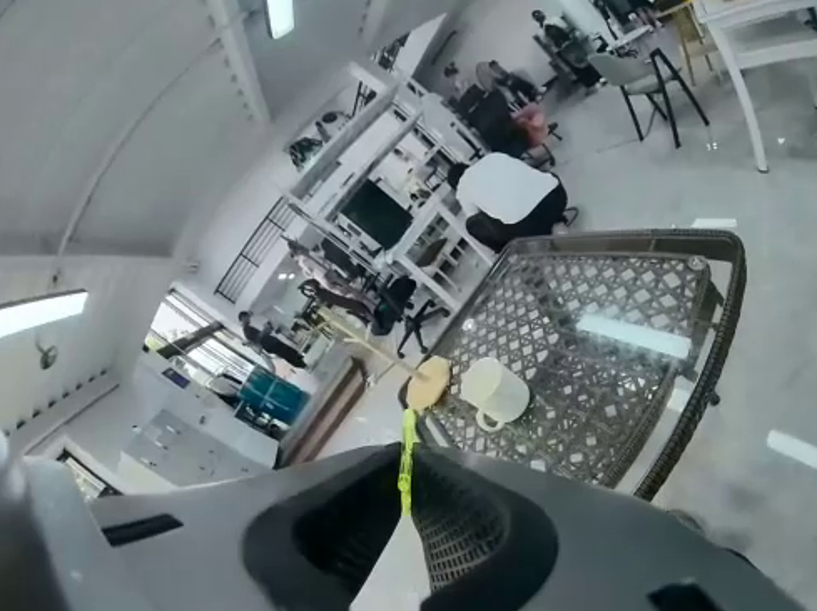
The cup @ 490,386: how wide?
Probably around 11.0 cm.

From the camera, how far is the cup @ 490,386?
The cup @ 490,386 sits about 36.0 cm away.

